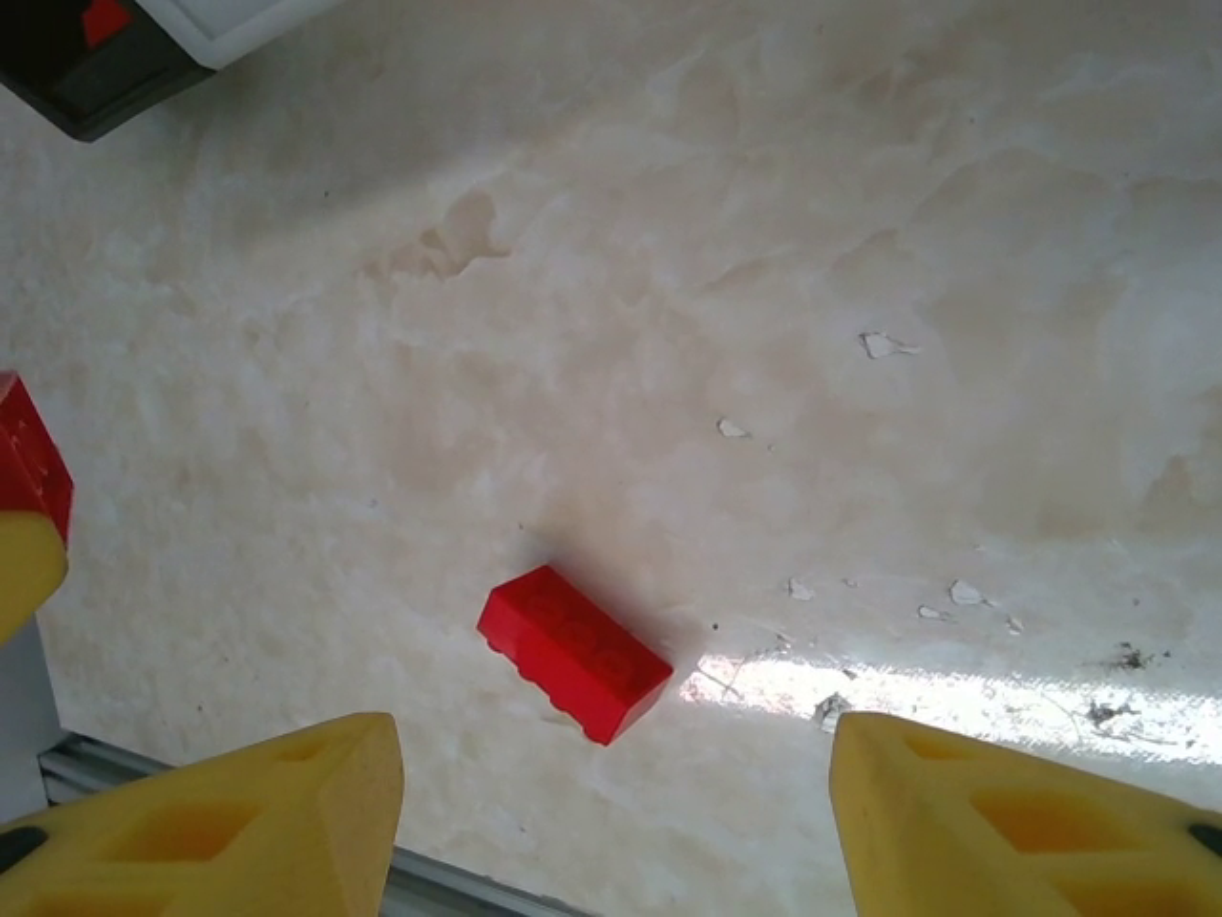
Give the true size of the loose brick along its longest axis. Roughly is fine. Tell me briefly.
Roughly 65 mm at its longest.
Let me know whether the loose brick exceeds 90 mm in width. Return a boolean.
False
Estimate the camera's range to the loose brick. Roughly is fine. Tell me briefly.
Depth: 252 mm.
